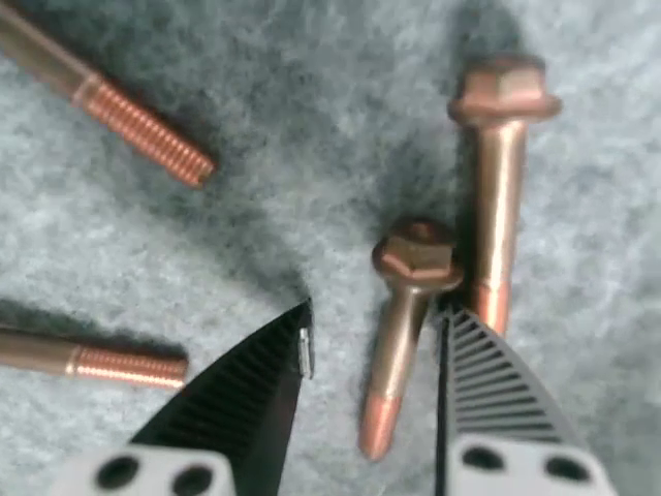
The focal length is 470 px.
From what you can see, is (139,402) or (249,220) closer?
(249,220)

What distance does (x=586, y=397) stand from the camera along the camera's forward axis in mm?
130

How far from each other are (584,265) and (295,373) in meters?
0.075

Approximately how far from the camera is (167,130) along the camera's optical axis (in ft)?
0.324

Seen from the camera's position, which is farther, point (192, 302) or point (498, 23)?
point (192, 302)

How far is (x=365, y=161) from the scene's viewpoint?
0.104 m

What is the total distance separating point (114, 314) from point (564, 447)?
106 millimetres

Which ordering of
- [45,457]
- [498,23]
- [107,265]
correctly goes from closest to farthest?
1. [498,23]
2. [107,265]
3. [45,457]

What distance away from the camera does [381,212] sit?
108 millimetres

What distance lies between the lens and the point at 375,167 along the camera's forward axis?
0.342ft

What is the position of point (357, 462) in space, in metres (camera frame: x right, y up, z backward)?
(0.008, -0.065, -0.142)

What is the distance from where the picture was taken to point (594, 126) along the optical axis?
0.327 ft

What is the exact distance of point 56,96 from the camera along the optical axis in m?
0.099

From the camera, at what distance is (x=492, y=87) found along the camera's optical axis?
91 millimetres

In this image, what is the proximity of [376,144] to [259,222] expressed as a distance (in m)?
0.033

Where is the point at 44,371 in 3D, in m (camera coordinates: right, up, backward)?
(-0.074, -0.032, -0.120)

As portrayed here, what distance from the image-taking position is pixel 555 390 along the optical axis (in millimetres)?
129

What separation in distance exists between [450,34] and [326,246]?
0.172 feet

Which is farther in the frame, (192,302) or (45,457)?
(45,457)

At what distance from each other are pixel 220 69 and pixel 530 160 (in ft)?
0.227

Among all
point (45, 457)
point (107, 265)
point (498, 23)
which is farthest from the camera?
point (45, 457)

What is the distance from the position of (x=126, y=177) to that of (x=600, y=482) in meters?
0.106

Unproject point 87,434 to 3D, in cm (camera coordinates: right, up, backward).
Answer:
(-7.3, -5.6, -14.0)
